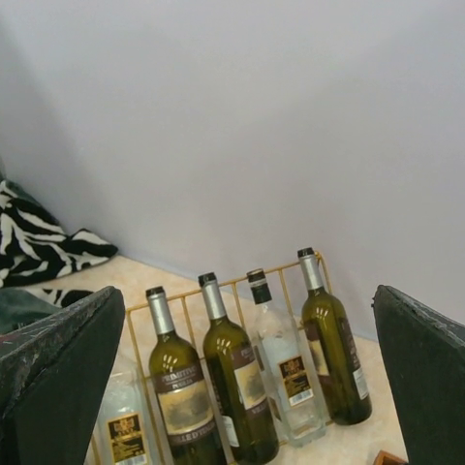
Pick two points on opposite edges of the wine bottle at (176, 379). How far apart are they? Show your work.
Real span: about 7.0 cm
Opposite edges: (154, 385), (203, 372)
Apparent span = sqrt((203 - 154)^2 + (385 - 372)^2) = 51 px
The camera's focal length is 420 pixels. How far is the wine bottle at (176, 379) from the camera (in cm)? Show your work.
Distance = focal length * real span / apparent span = 420 * 7.0 / 51 = 57.6 cm
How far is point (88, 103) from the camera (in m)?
0.781
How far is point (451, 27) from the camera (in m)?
0.510
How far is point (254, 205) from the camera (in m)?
0.782
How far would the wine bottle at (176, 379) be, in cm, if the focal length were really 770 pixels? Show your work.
Distance = focal length * real span / apparent span = 770 * 7.0 / 51 = 105.7 cm
